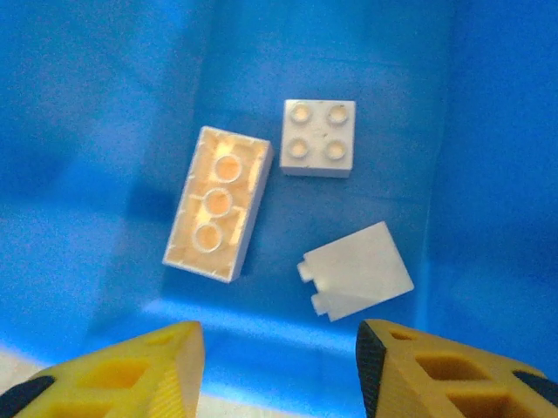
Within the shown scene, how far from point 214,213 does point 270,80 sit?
7.9 centimetres

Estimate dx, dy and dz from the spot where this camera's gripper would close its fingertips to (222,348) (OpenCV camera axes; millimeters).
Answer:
(-21, 18, 37)

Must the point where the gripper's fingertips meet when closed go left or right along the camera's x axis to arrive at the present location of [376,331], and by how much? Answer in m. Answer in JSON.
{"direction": "right", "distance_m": 0.022}

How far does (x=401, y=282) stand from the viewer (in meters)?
0.143

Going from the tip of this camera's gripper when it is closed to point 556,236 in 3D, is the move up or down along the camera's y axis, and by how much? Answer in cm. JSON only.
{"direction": "up", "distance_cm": 2.9}

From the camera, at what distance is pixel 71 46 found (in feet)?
0.322

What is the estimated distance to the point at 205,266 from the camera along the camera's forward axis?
149mm

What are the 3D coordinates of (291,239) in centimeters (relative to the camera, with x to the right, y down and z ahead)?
(0.8, 1.5, 16.8)

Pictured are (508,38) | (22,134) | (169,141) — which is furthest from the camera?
(169,141)

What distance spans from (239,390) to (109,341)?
0.168 feet

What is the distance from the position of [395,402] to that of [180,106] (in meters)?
0.152

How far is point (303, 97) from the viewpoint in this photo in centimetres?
17.6

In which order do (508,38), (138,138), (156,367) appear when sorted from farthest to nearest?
(138,138) → (508,38) → (156,367)

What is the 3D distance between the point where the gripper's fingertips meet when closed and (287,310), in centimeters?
7.4

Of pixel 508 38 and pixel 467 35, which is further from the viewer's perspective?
pixel 467 35

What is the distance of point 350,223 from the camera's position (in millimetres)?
166

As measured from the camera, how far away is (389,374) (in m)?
0.069

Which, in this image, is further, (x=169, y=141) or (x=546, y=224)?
(x=169, y=141)

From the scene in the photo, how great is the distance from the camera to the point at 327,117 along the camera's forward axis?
0.149 meters

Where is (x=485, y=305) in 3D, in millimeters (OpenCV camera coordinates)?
(62, 28, 100)

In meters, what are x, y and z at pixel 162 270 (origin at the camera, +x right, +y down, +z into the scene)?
(-0.056, 0.030, 0.170)

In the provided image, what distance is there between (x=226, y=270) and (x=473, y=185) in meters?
0.102

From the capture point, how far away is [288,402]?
0.364ft

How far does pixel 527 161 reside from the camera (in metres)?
0.091

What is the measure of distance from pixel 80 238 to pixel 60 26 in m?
0.064

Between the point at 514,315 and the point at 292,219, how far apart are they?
0.101 m
